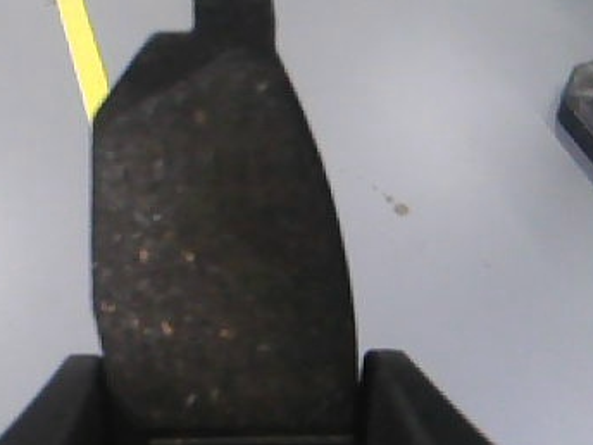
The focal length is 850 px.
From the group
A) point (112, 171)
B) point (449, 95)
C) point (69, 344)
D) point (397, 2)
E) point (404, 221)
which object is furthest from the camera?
point (397, 2)

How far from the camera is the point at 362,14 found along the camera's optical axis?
5.885 feet

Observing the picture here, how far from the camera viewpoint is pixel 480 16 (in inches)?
71.01

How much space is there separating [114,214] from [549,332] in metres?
1.276

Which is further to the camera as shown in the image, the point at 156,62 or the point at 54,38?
the point at 54,38

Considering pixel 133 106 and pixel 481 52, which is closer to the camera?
pixel 133 106

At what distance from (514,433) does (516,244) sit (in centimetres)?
33.8

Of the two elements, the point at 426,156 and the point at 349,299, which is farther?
the point at 426,156

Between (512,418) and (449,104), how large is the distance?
64.2 centimetres

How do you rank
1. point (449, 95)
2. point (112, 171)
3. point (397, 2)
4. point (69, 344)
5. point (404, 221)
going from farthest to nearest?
point (397, 2) > point (449, 95) > point (404, 221) > point (69, 344) > point (112, 171)

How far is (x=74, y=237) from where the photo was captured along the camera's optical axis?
4.540 ft

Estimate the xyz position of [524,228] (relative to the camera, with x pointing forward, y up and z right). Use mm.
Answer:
(1453, -10, 381)

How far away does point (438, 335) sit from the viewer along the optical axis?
131.4cm

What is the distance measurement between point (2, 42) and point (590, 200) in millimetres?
1163

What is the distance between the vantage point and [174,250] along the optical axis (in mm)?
131

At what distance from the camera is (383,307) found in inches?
52.81

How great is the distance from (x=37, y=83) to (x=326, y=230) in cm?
158.5

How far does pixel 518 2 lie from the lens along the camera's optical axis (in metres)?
1.839

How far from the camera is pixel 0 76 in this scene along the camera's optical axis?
161.9 centimetres

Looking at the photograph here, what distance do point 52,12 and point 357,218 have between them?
0.813 m

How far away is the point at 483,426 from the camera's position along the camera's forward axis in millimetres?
1220

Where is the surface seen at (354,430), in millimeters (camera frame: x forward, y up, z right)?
(133, -32, 9)

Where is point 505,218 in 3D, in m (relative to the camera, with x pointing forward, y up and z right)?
(1.465, 0.008, 0.353)
